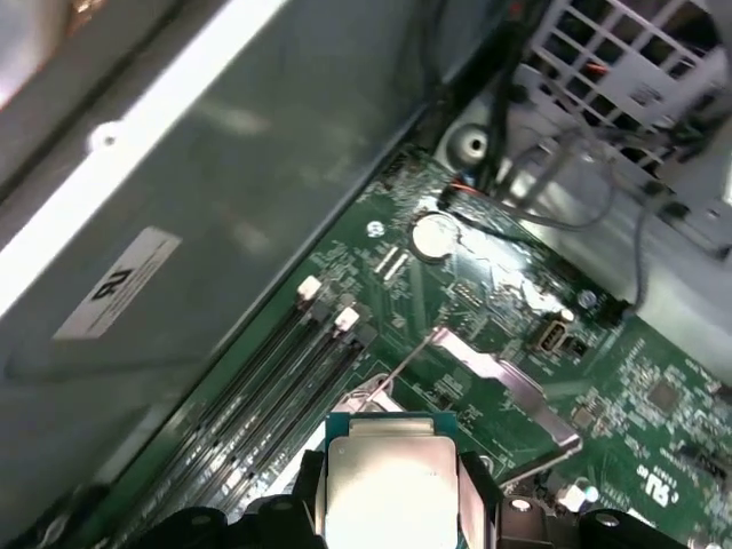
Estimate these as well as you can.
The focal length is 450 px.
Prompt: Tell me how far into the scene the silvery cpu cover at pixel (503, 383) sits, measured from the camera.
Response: About 19.9 centimetres.

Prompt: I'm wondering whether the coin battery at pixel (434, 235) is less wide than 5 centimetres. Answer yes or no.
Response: Yes.

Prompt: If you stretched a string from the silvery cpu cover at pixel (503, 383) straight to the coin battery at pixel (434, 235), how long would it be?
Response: About 7.3 centimetres.

